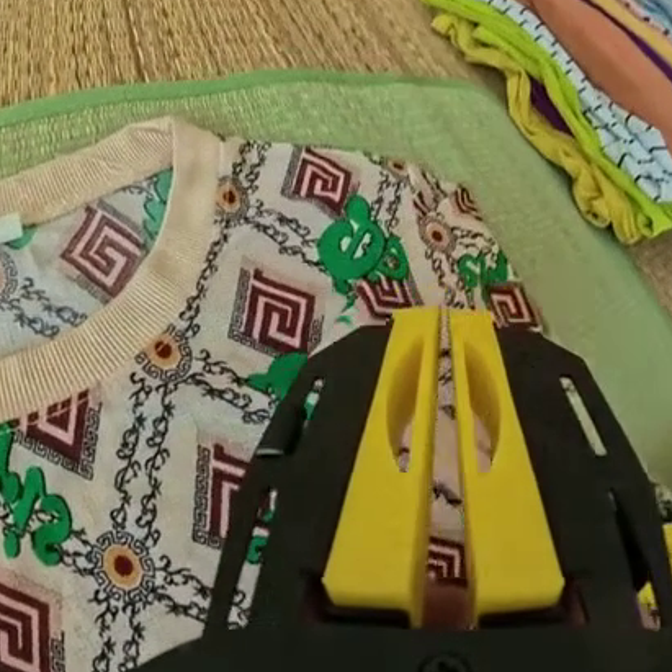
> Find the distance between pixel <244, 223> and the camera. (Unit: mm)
about 239mm
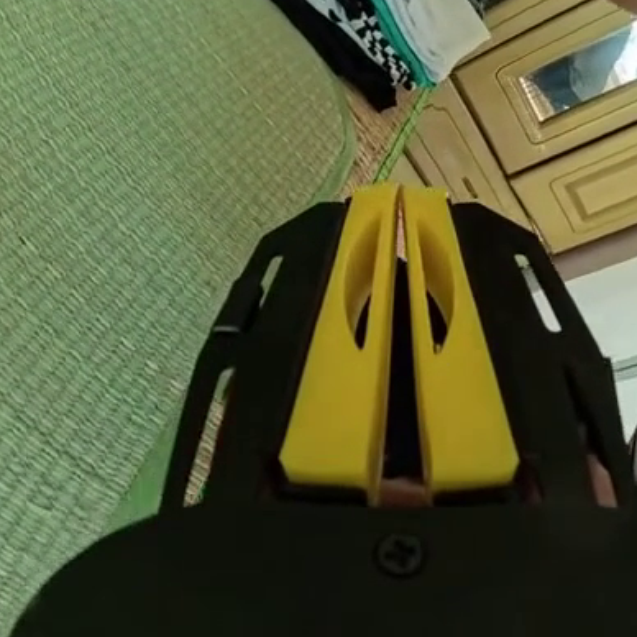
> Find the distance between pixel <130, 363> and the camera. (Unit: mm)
about 212mm
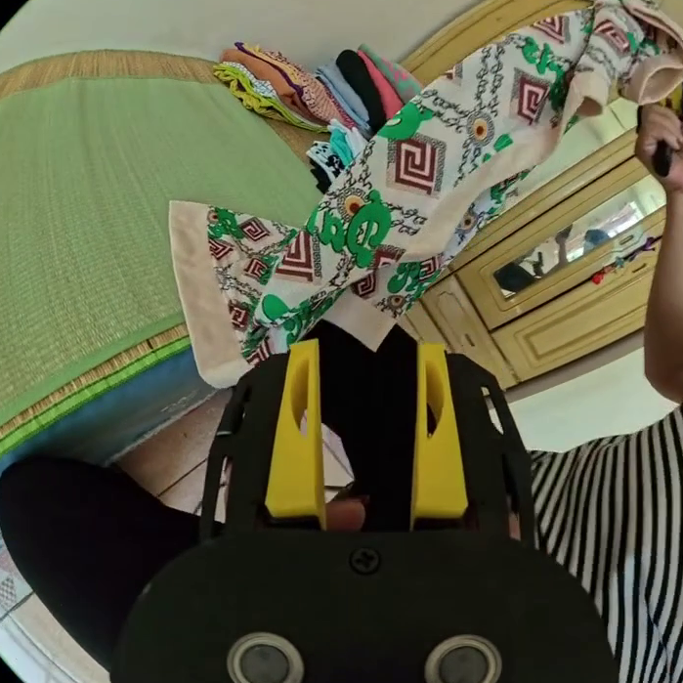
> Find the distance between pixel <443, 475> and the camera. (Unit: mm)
about 66mm
